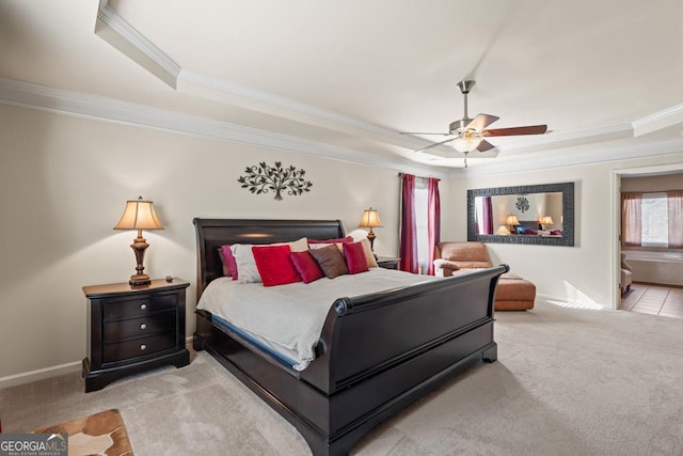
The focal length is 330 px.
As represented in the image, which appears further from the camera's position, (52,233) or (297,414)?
(52,233)

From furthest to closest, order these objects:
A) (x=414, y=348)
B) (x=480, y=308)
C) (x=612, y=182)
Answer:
(x=612, y=182), (x=480, y=308), (x=414, y=348)

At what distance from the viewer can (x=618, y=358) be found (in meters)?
3.20

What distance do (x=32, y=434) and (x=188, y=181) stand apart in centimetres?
238

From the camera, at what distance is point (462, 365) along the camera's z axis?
283cm

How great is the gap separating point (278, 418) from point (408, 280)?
1.69 meters

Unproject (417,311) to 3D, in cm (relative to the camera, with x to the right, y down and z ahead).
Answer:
(56, 61, 238)

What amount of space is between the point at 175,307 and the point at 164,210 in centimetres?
104

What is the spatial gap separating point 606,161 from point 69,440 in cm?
691

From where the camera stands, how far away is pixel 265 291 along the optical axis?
109 inches

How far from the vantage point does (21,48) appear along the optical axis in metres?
2.17

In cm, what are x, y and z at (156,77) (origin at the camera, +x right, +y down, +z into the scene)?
(-148, -121, 262)

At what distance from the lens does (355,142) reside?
4.57 m

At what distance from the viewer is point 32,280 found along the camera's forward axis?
275 centimetres

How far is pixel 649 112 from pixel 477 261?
324 cm

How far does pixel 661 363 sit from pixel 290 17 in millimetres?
4378

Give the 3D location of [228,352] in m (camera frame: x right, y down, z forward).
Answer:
(-0.99, 1.10, 2.87)

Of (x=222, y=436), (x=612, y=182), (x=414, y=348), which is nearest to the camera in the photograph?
(x=222, y=436)

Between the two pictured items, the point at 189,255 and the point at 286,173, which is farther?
the point at 286,173

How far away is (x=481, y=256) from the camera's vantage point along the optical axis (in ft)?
20.3

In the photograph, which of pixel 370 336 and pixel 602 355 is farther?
pixel 602 355

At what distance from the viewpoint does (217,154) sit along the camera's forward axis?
3.76 meters

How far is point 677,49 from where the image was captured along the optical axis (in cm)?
246
